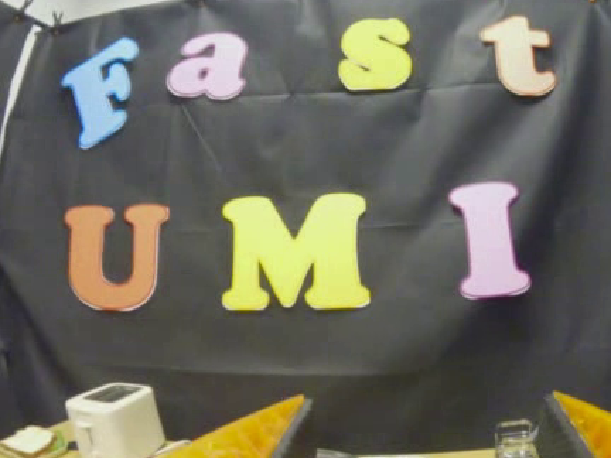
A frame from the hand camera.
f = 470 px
### what depth is the spot at (432, 134) at
Answer in centimeters. Use a full sentence.
Looking through the camera, the spot at (432, 134) is about 109.2 centimetres away.

### Estimate the real-world distance between the spot at (560, 273) and the spot at (238, 201). Answer in centimeters. Use a full sentence.
distance from the spot at (560, 273) to the spot at (238, 201) is roughly 82.7 centimetres

### Tell me how far it is between the spot at (432, 134) and the spot at (133, 178). Answer in centimeters. Use a full sentence.
The distance of the spot at (432, 134) from the spot at (133, 178) is about 82.6 centimetres.

